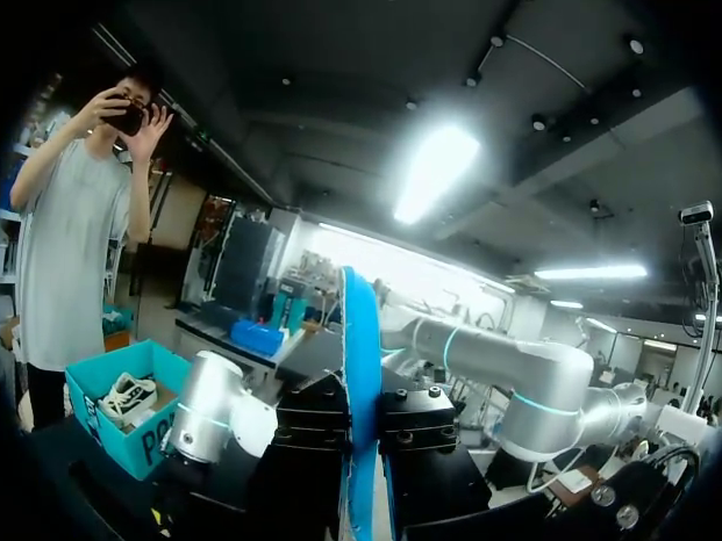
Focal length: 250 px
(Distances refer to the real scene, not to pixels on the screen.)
Give an estimate of the distance between point (201, 190) and point (362, 106). -> 3.39 m
What depth would a depth sensor at the camera report for point (430, 151)? -> 1.92 m
Depth estimate for point (362, 106), please. -> 2.18 m
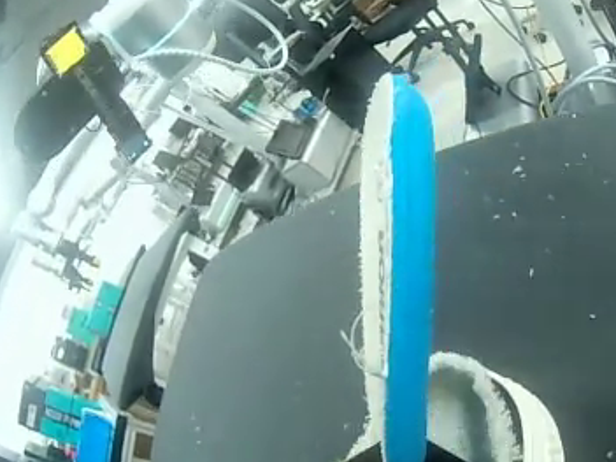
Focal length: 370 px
Give an estimate of the distance between the insole located at (401, 264) and point (476, 294). -> 0.13 m
What depth would a depth sensor at the camera report for point (188, 257)? -> 1.28 m
Depth estimate for the insole located at (401, 264), please. -> 0.08 m
